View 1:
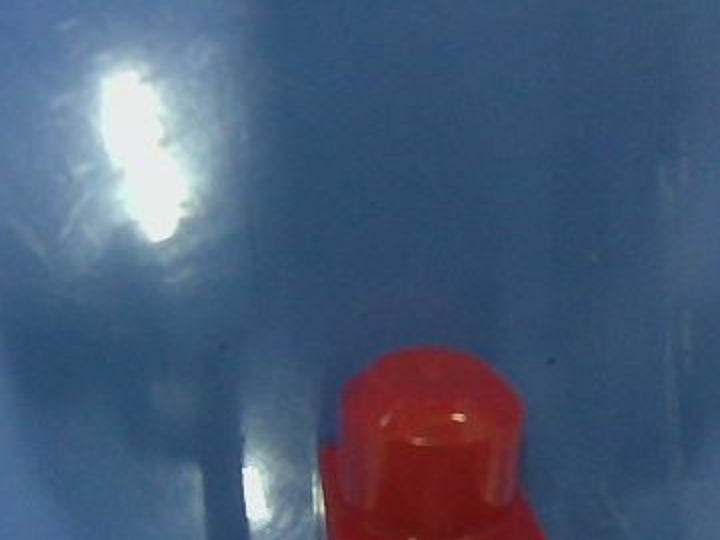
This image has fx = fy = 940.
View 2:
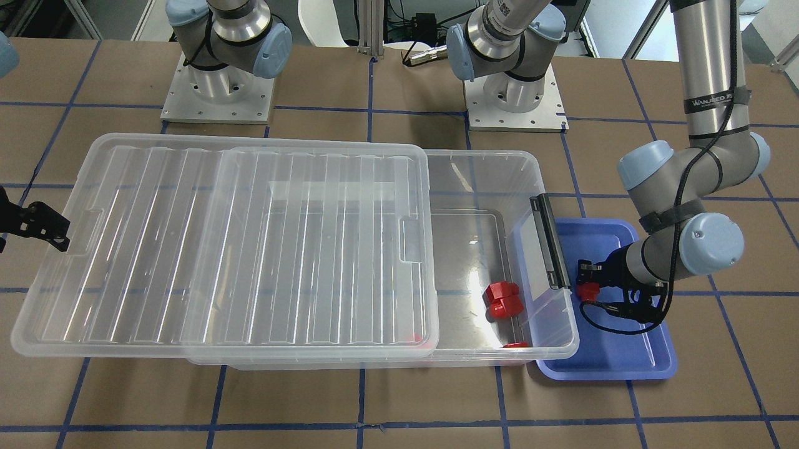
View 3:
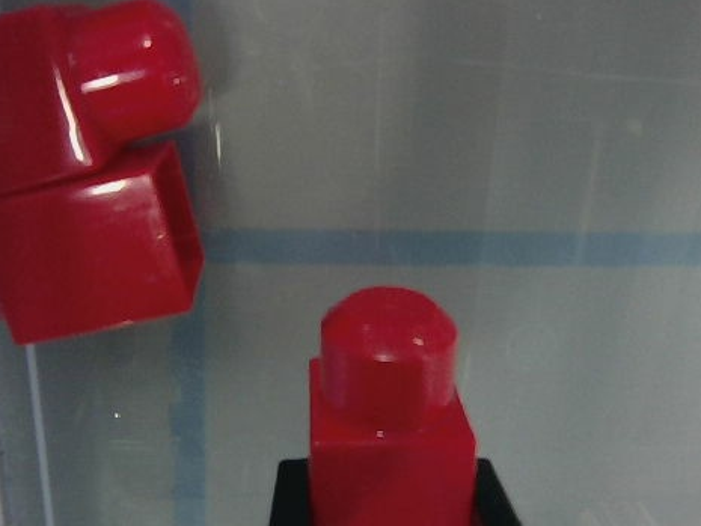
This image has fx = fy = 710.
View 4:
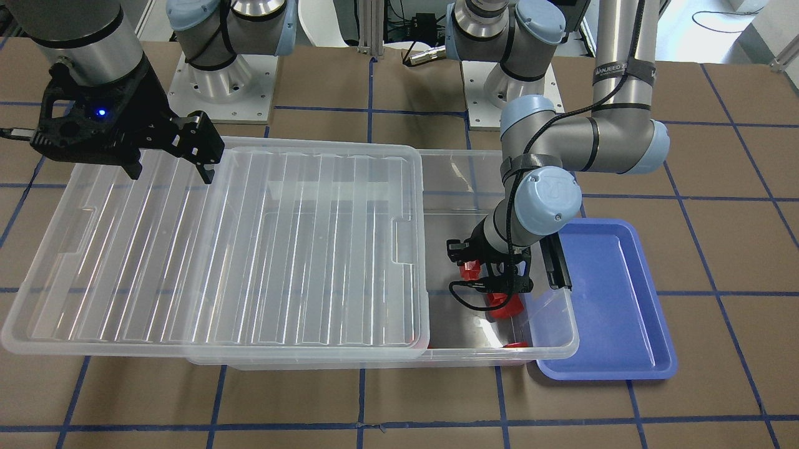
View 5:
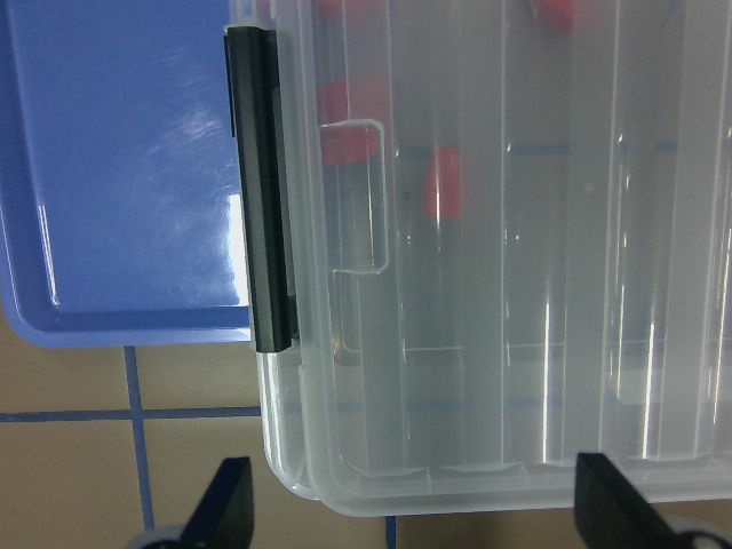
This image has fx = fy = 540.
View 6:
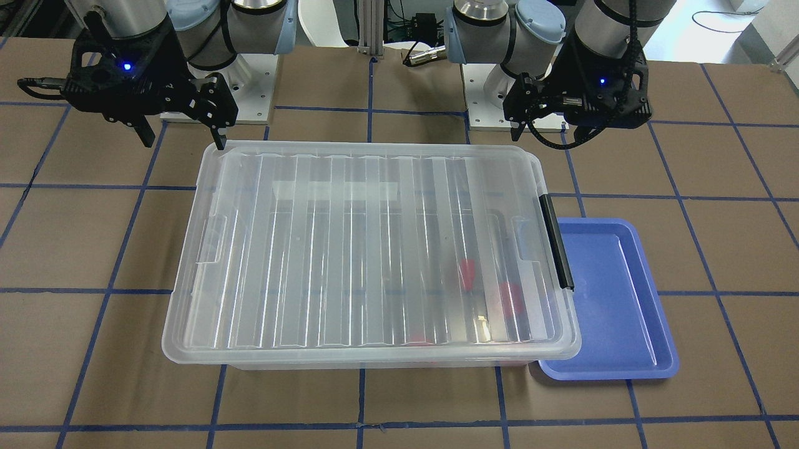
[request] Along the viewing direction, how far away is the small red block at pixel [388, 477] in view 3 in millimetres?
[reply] 135
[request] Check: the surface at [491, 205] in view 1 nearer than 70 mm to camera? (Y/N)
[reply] N
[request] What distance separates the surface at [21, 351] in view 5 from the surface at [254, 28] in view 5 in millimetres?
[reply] 411
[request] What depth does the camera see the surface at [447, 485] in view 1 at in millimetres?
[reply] 146
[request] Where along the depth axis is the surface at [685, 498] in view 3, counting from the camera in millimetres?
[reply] 257
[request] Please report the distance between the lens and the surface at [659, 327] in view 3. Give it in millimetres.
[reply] 227
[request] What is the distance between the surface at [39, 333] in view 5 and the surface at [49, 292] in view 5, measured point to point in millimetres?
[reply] 40
